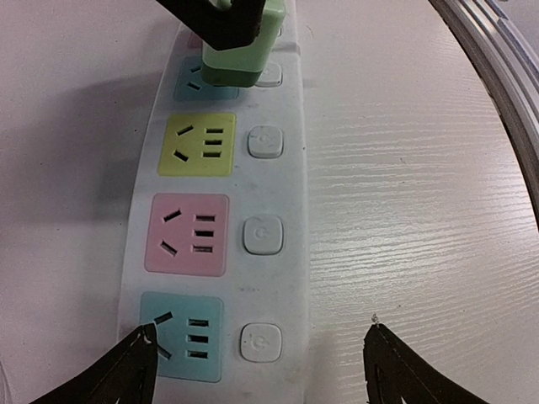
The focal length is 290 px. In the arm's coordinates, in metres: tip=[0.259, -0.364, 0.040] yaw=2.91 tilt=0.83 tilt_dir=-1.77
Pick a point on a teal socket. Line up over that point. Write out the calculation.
Teal socket: at (181, 337)
Where the gripper would land: (260, 344)
Offset right in the picture ≈ -0.030 m
Offset up in the picture ≈ 0.001 m
Picture right, in the arm's axes = (cos(yaw), sin(yaw)) = (cos(2.91), sin(2.91)) = (-0.973, 0.230)
Picture up, in the arm's axes = (-sin(yaw), cos(yaw)) = (-0.230, -0.973)
Move = offset right × picture right + offset up × picture up = -0.030 × (-0.973, 0.230) + 0.001 × (-0.230, -0.973) = (0.029, -0.008) m
Target = tip + move = (0.259, -0.364) + (0.029, -0.008) = (0.288, -0.372) m
Distance to move = √(0.029² + (-0.008)²) = 0.030 m
Lined up before the move (within 0.02 m)? 0.030 ≥ 0.02, so no
